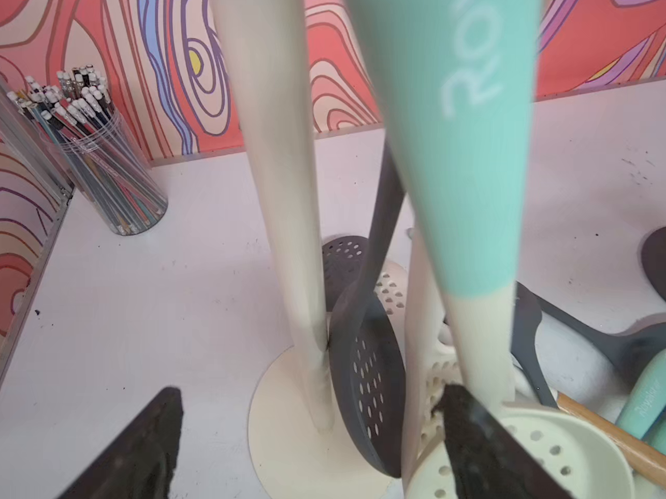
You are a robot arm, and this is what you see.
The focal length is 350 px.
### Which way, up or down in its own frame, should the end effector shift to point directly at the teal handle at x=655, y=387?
down

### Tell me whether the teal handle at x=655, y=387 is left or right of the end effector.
right

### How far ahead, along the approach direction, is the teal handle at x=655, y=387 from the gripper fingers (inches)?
5.1

